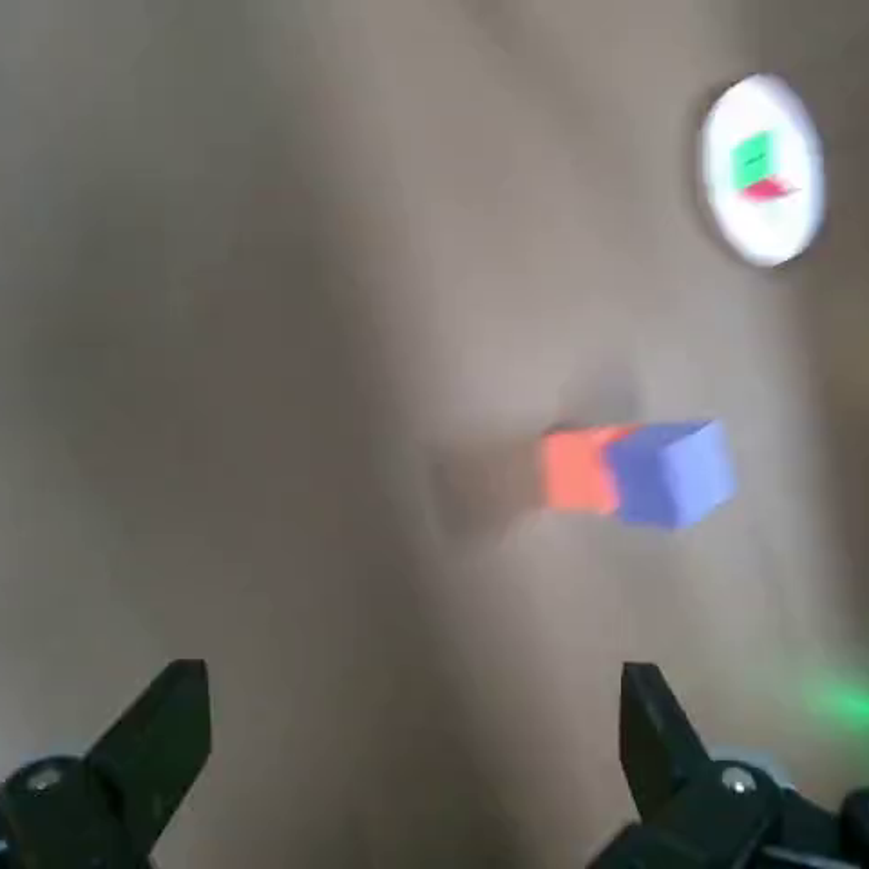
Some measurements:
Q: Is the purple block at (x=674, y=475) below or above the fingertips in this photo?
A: Above.
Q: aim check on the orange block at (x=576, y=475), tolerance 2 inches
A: Nope.
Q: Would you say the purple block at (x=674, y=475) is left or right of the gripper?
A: right
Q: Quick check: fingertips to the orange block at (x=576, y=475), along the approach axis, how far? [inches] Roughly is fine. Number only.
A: 15
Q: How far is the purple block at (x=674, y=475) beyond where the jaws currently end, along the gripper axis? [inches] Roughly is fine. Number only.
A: 13
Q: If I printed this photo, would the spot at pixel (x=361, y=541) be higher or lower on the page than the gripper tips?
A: Higher.
